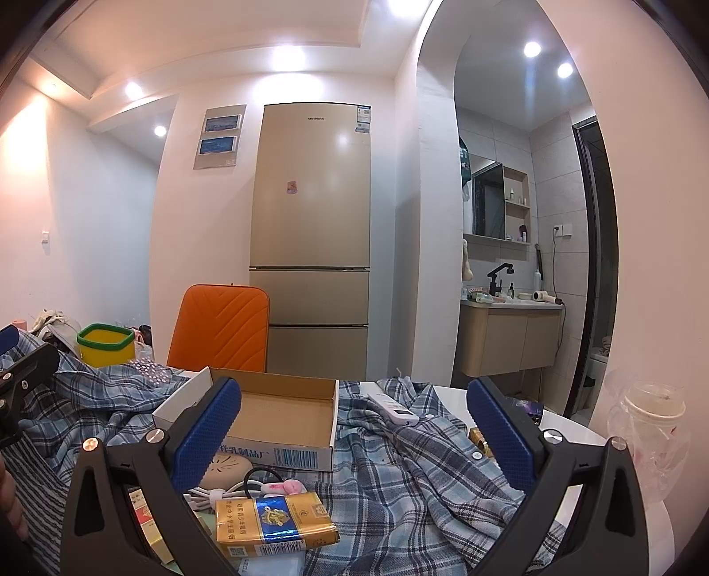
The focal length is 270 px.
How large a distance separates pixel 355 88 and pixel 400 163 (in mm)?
747

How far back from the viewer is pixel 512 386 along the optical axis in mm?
1916

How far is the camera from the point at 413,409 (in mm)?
410

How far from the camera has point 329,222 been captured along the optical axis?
44.97 inches

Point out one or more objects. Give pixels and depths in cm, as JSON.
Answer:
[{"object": "blue plaid shirt", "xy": [426, 470], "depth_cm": 25.4}, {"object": "open cardboard box", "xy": [284, 417], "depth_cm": 38.1}]

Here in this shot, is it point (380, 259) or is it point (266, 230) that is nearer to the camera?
point (266, 230)

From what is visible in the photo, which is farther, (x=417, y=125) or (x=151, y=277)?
(x=151, y=277)

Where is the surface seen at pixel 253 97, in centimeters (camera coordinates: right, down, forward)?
(-73.4, -145.7, 147.1)

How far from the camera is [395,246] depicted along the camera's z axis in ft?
5.56

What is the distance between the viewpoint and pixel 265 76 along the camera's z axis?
4.770 ft

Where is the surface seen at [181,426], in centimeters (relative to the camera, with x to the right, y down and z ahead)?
(-5.5, 4.0, 6.6)

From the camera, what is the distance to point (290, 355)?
117.8cm

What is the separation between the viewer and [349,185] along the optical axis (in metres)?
1.14

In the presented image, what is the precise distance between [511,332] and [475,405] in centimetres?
153.9

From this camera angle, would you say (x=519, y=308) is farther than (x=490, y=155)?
No

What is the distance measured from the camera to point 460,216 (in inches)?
50.59

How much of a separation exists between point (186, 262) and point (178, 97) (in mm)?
1431

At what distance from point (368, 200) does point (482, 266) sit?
3.564 feet
